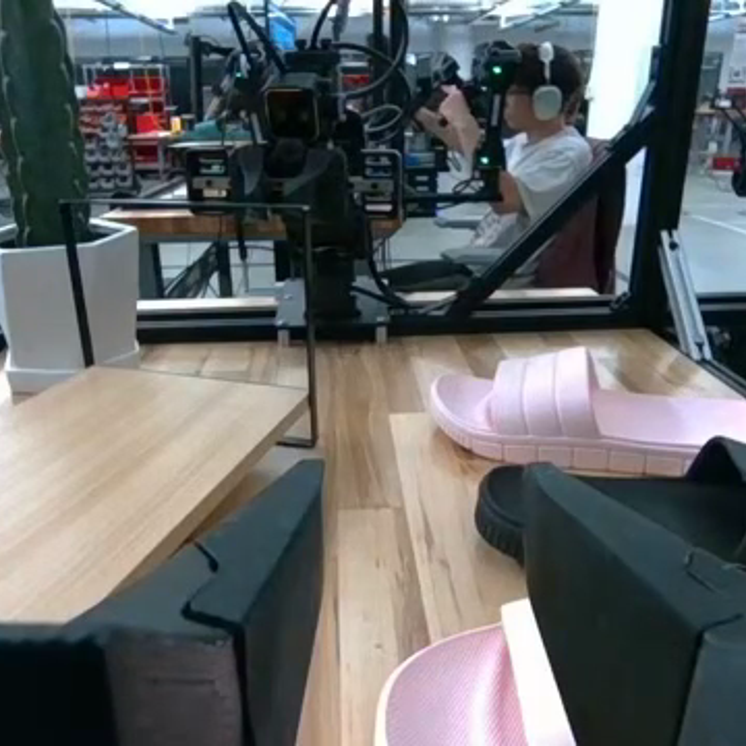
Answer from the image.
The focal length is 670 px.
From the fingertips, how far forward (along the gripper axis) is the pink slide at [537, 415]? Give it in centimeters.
34.2cm.
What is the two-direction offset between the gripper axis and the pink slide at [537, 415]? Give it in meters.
Right: 0.105m, down: 0.131m.
